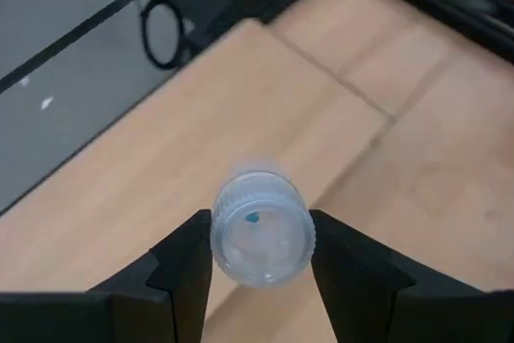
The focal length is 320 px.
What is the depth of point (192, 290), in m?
0.071
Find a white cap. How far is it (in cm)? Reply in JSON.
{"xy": [263, 228], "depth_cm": 8.9}
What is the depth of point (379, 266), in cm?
6.5
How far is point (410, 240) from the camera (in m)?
0.315
